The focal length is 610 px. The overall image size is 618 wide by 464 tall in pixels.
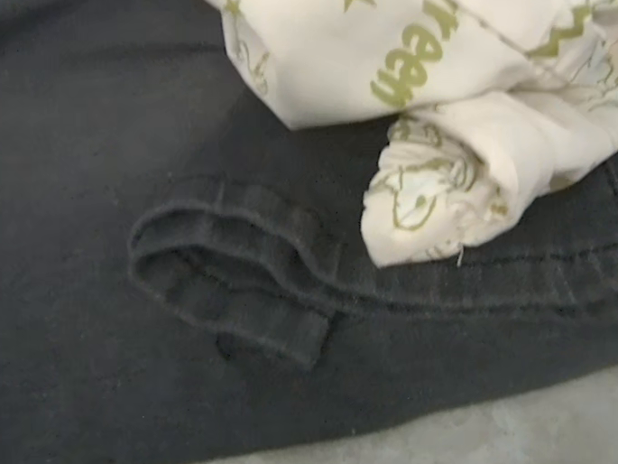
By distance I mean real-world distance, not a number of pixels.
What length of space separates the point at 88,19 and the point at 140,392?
13.3 centimetres

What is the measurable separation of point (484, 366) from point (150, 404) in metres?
0.086

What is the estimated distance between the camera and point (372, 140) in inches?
7.44

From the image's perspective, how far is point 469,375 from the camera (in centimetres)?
16.3

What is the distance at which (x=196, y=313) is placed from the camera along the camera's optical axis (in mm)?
173

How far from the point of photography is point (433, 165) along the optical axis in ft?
0.528

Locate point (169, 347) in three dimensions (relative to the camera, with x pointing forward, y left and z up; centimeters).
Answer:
(17.9, 3.6, -2.8)

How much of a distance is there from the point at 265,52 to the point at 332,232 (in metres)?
0.050

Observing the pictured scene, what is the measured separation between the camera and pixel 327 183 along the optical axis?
7.04 inches

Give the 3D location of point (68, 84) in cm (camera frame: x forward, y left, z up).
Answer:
(23.3, 8.4, 5.1)

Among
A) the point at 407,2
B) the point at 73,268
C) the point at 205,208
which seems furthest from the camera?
the point at 73,268

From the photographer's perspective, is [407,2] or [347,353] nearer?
[407,2]

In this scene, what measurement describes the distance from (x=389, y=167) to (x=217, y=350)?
65 millimetres

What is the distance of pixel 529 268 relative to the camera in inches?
6.39

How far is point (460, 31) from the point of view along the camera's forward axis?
14.4 centimetres

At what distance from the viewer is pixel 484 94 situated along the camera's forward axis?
153 millimetres

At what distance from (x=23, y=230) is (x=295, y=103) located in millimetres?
90

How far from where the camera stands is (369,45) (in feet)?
0.483

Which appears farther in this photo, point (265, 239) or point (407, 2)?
point (265, 239)

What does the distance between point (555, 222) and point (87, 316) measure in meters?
0.133

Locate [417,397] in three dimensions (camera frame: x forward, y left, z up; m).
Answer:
(0.164, -0.030, -0.040)

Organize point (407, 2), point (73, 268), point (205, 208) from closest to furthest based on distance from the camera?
point (407, 2), point (205, 208), point (73, 268)
